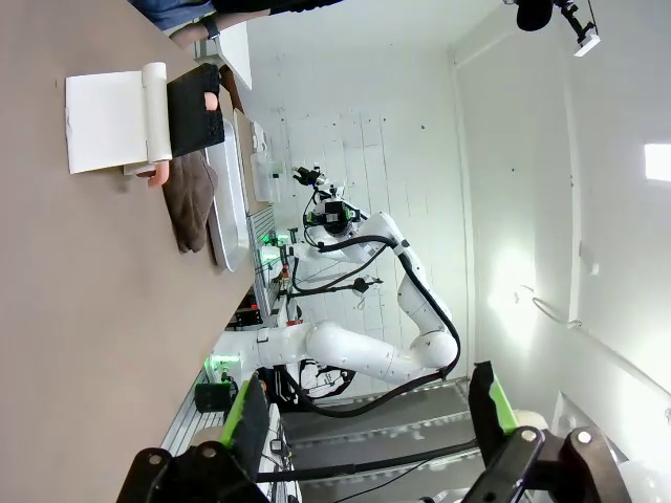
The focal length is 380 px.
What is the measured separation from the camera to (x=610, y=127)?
160.5 cm

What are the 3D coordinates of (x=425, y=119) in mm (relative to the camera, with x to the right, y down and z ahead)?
(968, -1507, 3920)

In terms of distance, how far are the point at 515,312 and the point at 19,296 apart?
3420 millimetres

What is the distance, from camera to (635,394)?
1516 millimetres

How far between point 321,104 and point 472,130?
1631mm

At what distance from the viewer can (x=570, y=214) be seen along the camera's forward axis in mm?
2137

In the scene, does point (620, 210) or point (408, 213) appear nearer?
point (620, 210)

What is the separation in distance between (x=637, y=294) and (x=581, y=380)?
0.82 m

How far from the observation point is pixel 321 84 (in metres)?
3.87

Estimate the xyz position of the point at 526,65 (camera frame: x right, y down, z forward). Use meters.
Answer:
(1.409, -1.425, 2.333)

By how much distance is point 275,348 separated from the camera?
105.0cm

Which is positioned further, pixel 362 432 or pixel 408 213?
pixel 408 213

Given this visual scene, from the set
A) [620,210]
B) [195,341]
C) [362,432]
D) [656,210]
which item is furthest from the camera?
[362,432]

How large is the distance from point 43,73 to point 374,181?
3.95 m

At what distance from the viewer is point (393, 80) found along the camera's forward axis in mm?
3845

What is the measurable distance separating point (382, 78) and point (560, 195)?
8.023 feet

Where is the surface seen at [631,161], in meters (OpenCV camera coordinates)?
(1.509, -0.490, 1.492)

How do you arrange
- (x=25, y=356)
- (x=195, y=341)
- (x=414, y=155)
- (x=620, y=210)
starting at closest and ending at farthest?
(x=25, y=356) < (x=195, y=341) < (x=620, y=210) < (x=414, y=155)

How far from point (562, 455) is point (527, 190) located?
3.01 m

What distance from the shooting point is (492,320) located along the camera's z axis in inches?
142.52

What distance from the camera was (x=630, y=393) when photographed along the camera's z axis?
5.111 feet

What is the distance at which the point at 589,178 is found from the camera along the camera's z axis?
188.0cm

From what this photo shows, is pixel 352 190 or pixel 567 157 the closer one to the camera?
pixel 567 157
